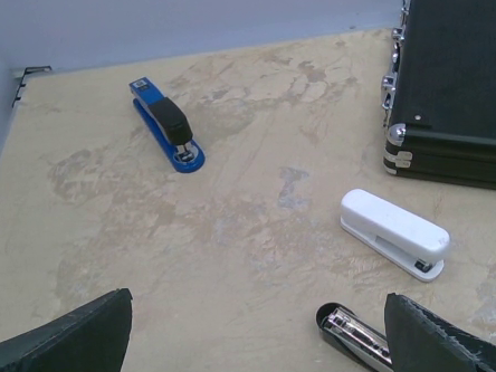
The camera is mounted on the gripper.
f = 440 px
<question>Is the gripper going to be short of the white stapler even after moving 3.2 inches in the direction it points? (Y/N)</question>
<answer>Y</answer>
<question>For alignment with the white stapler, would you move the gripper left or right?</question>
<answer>right</answer>
